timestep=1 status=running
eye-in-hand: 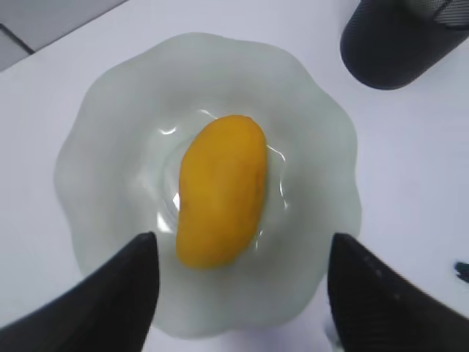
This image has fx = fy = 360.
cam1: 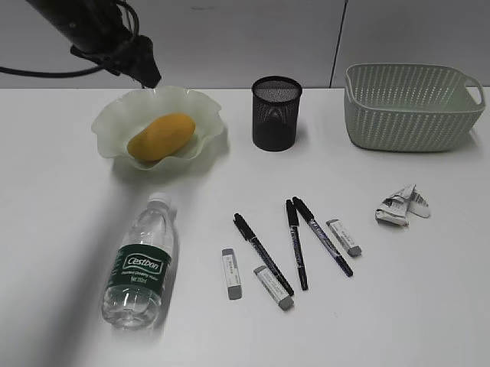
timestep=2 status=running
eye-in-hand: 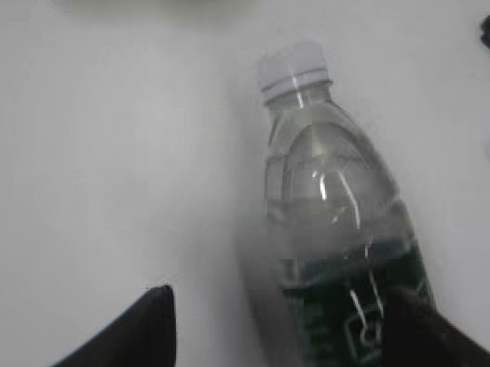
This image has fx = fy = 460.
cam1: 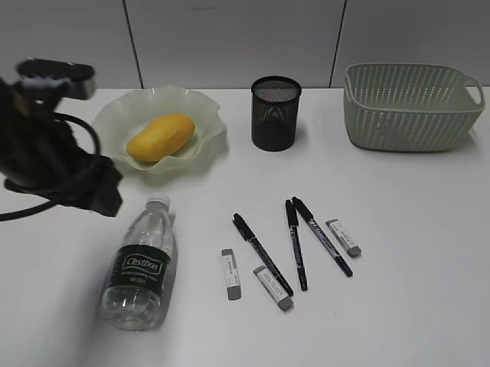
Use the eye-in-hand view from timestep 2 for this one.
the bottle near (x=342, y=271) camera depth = 179 millimeters
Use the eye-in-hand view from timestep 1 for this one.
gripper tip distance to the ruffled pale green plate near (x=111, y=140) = 185 millimeters
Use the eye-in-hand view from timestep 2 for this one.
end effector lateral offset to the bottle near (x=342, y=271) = Right by 27 millimeters
